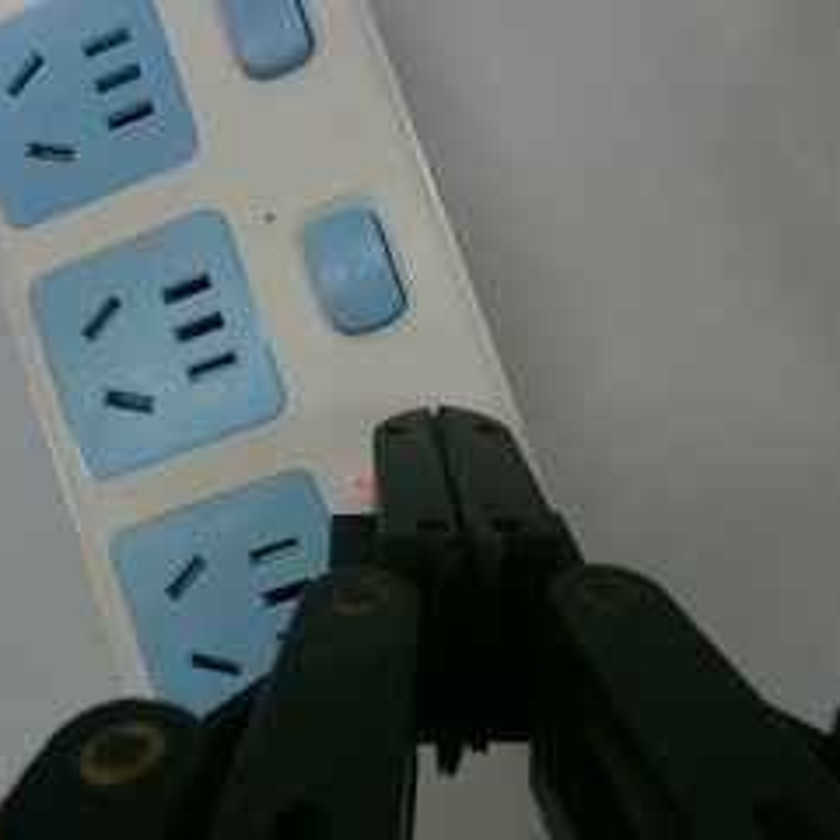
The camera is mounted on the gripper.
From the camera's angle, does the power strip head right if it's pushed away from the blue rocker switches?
no
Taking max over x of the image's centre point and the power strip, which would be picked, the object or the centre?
the centre
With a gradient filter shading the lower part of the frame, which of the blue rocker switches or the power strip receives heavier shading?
the power strip
